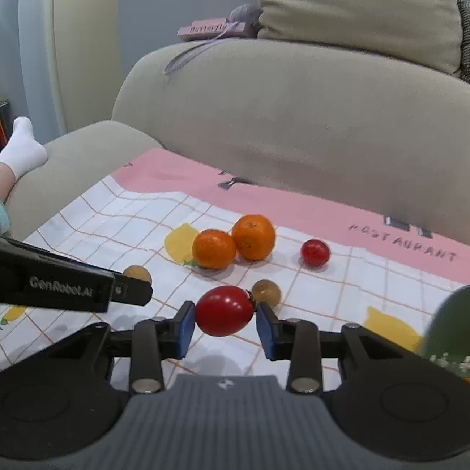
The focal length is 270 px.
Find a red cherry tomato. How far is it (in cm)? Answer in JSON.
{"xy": [225, 309], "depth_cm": 13.0}
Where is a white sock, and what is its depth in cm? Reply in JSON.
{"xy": [22, 154], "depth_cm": 38.2}
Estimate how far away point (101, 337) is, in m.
0.08
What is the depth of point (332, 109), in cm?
37.0
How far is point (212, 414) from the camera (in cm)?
4.5
